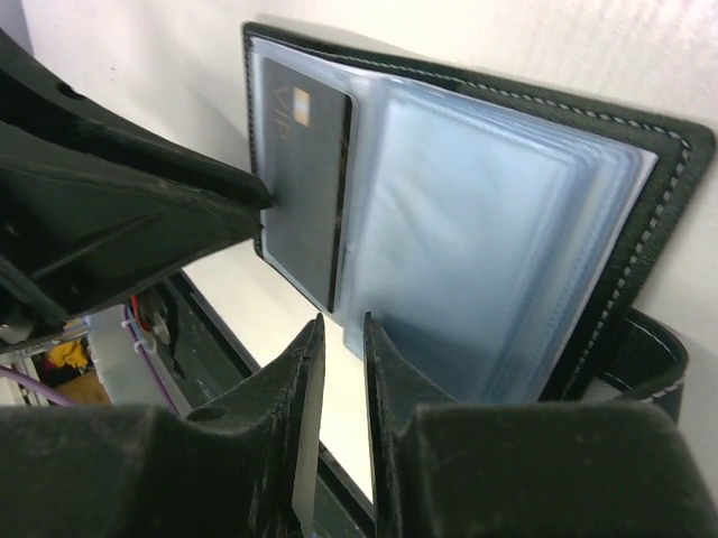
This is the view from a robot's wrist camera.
The distance from the surface at <190, 308> to the surface at <337, 417> is one hundred seventy-five millimetres.
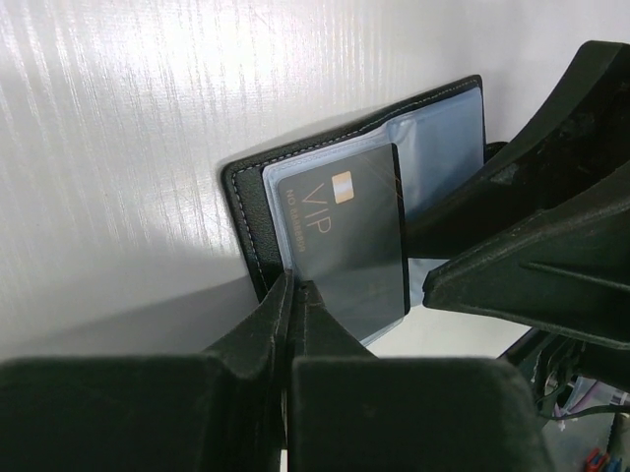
The distance from the surface at <553, 375> to the surface at <313, 324> is four hundred nine millimetres.
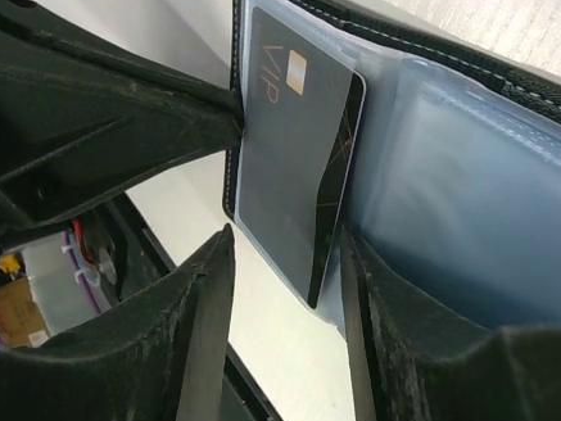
The distance from the surface at <417, 140> to the surface at <551, 234> is thirty-four millimetres.
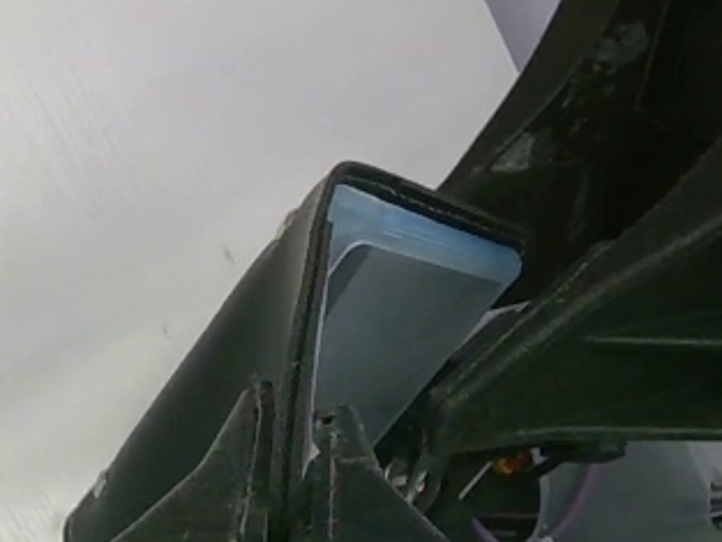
The distance from the surface at <653, 457> to the surface at <88, 42> is five hundred sixty-six millimetres.
